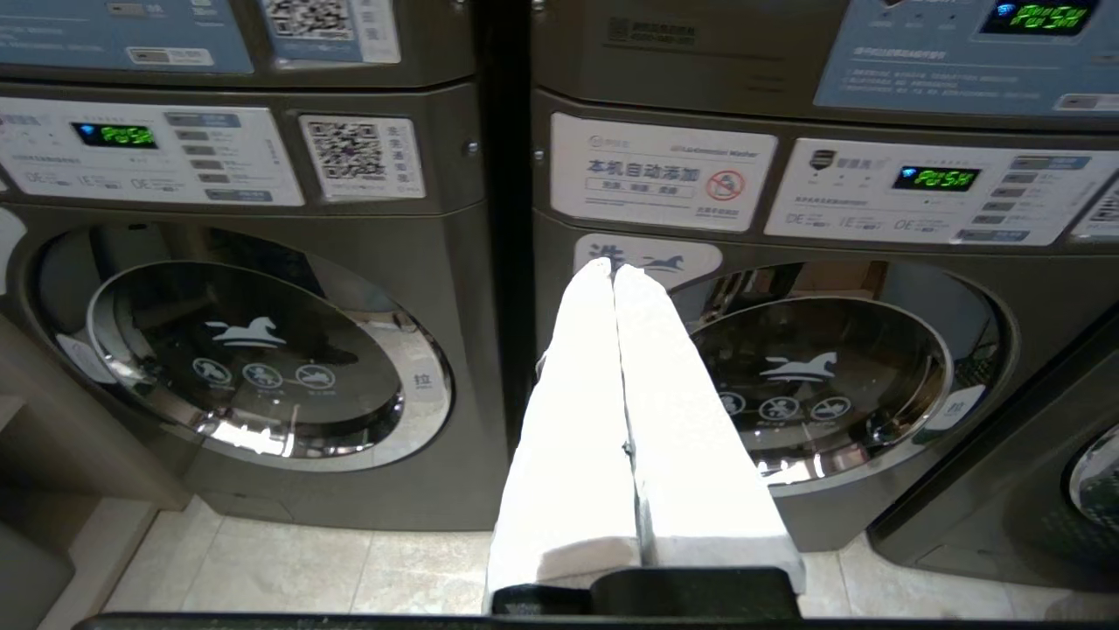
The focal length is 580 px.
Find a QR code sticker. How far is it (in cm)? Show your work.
Location: (347, 141)
Edges: (315, 151), (383, 151)
Size in the image = 383 - 315 = 68 px
True size ≈ 6.3 cm
Depth = focal length · true size / size in the image = 580 · 6.3 / 68 = 53.7 cm
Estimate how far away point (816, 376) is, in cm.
75.1
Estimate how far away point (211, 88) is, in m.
0.479
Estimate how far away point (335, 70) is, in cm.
46.7
